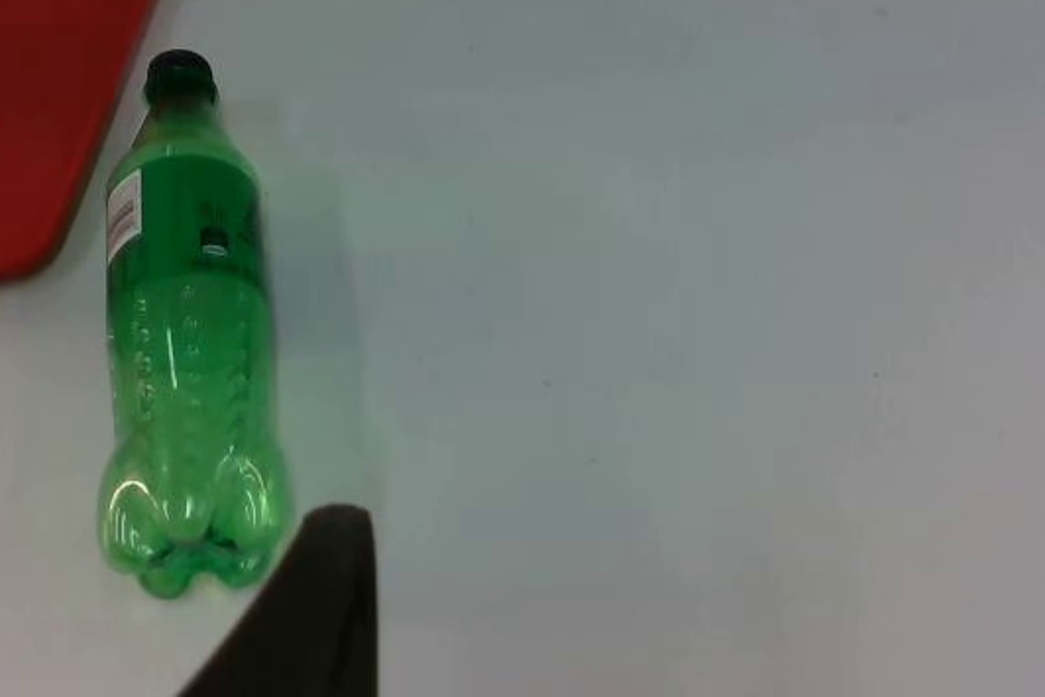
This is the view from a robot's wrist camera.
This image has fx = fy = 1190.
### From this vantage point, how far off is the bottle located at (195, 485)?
15 inches

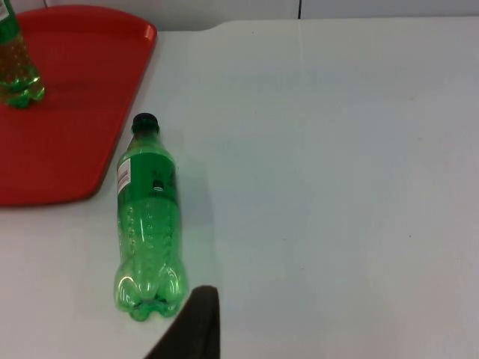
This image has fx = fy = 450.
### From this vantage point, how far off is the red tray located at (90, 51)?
26 inches

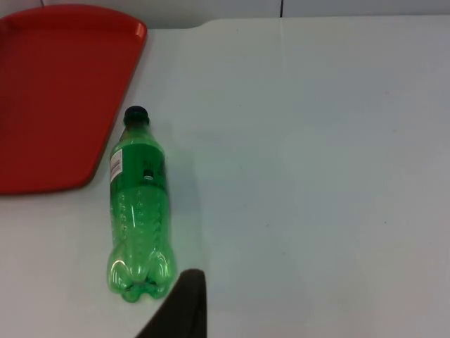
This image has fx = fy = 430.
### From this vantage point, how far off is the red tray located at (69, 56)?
26 inches

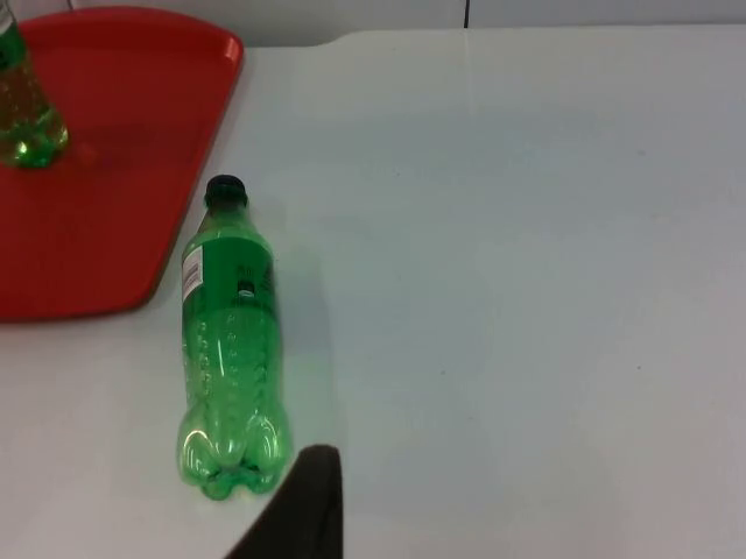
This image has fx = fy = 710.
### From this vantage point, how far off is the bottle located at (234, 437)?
15 inches

